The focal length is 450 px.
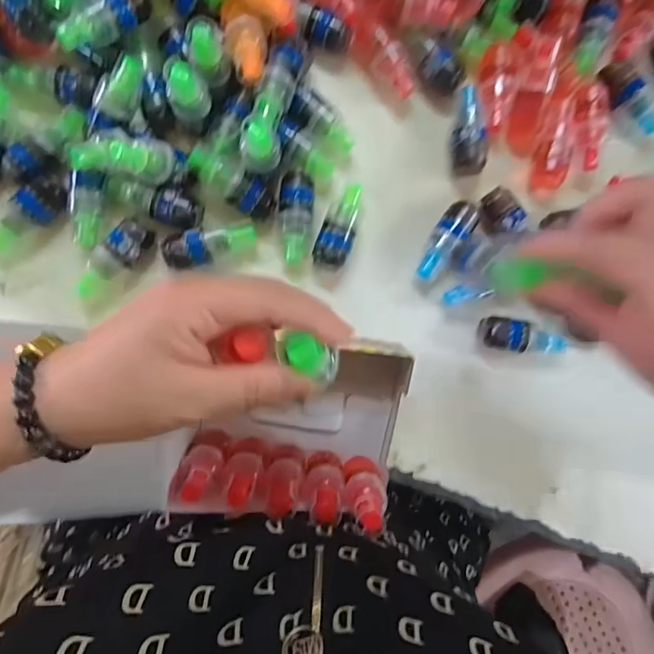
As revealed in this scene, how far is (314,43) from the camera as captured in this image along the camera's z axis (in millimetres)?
392

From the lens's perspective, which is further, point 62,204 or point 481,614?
point 62,204

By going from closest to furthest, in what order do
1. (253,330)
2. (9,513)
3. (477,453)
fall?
(253,330) < (9,513) < (477,453)

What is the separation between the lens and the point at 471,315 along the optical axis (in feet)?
1.328

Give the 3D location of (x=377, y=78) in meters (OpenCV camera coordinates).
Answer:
(0.046, -0.227, 0.407)

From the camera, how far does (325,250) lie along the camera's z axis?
38.0cm

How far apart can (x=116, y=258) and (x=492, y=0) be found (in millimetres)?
405

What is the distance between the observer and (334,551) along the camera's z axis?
25.6cm

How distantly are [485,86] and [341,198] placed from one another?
0.170 meters

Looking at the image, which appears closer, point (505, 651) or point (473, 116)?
point (505, 651)

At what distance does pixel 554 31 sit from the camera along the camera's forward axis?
413mm

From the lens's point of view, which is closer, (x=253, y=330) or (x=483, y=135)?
(x=253, y=330)

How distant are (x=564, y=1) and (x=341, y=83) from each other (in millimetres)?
218

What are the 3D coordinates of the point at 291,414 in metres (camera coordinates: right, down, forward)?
(-0.029, 0.073, 0.371)

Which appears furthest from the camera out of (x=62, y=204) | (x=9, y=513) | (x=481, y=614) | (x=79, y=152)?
(x=62, y=204)

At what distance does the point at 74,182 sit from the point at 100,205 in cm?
2.5

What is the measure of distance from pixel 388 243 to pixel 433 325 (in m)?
0.086

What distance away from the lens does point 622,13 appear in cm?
43.2

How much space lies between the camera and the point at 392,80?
15.64 inches

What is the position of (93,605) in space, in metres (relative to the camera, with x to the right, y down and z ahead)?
(-0.096, 0.114, 0.183)

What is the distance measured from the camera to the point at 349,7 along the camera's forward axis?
0.378m

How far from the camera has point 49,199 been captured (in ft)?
1.179

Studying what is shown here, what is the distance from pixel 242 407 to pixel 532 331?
0.940 ft
